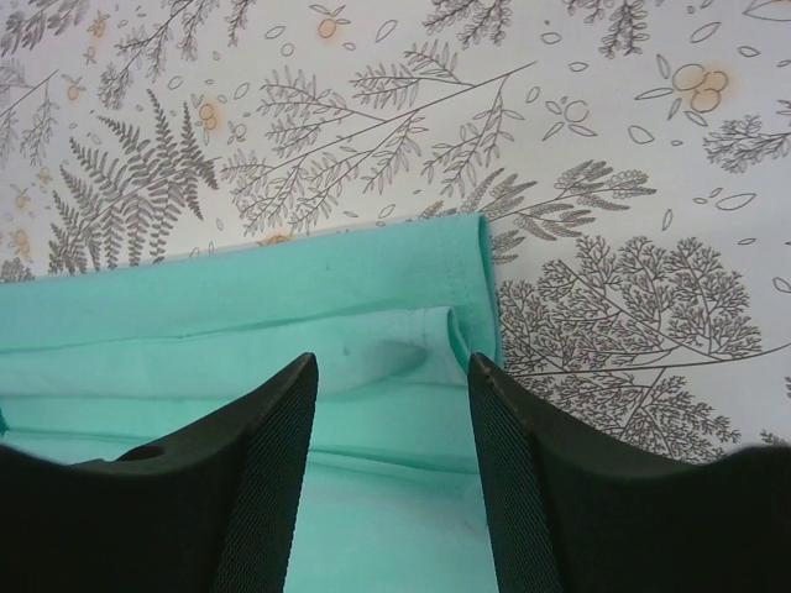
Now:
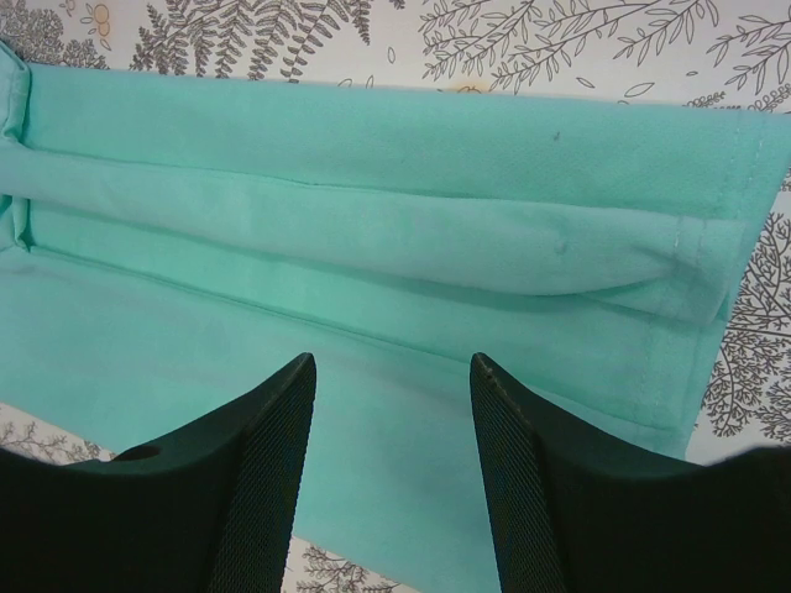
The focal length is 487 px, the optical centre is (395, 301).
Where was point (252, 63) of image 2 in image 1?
[130, 251]
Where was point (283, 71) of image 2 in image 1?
[151, 252]
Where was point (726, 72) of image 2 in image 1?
[437, 186]
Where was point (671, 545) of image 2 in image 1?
on the gripper
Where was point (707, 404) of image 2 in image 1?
hidden
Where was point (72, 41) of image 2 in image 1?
[5, 262]
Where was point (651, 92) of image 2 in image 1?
[395, 210]
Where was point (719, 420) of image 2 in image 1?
hidden
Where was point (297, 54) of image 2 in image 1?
[158, 238]
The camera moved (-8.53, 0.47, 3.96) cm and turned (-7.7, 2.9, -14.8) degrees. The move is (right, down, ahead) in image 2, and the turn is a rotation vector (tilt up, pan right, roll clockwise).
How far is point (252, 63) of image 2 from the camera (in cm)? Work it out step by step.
In image 1: (130, 251)
Lens distortion: small
Without the rotation = (130, 251) rotated by (7.7, -2.9, 14.8) degrees = (120, 107)
Disparity in x = 120 − 252 = -132 px
Pixels from centre = 120 − 395 = -275 px
Depth = (focal length × move right − pixels from centre × move ahead) / disparity = (487 × (-8.53) − (-275) × 3.96) / (-132) = (-4154.11 − (-1089)) / (-132) = -3065.11 / (-132) = 23.2 cm
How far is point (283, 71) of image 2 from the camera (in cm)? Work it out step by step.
In image 1: (151, 252)
Lens distortion: small
Without the rotation = (151, 252) rotated by (7.7, -2.9, 14.8) degrees = (142, 115)
Disparity in x = 142 − 283 = -141 px
Pixels from centre = 142 − 395 = -253 px
Depth = (focal length × move right − pixels from centre × move ahead) / disparity = (487 × (-8.53) − (-253) × 3.96) / (-141) = (-4154.11 − (-1001.88)) / (-141) = -3152.23 / (-141) = 22.4 cm
